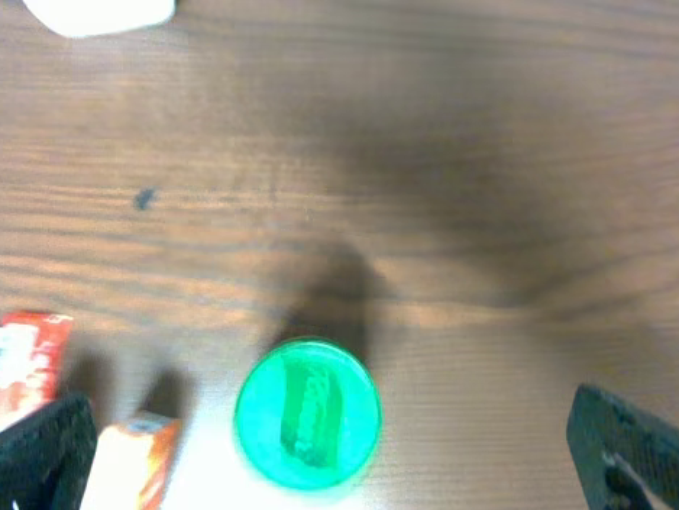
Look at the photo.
My fingers vs the red packet at (26, 364): how far apart, left to right?

176 millimetres left

how much further does the gripper need to advance to be level with the red packet at (26, 364)

152 millimetres

